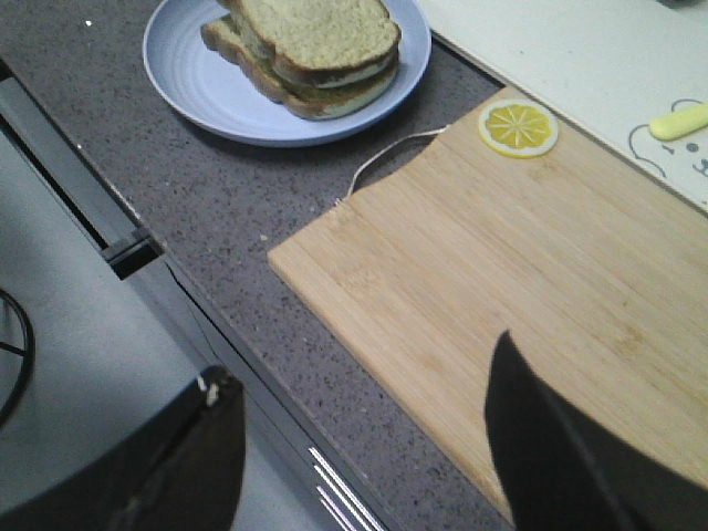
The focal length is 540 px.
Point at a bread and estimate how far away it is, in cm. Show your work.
Pixel: (318, 43)
Edge pixels: (246, 43), (397, 43)
Span in pixels = 397 - 246 = 151 px
Real span ≈ 11.1 cm
Distance from the camera = focal length × real span / span in pixels = 540 × 11.1 / 151 = 39.7 cm
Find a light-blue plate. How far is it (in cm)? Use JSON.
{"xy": [207, 89], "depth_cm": 44.1}
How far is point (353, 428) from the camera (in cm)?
30.4
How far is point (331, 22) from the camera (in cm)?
40.4
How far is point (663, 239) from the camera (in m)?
0.355
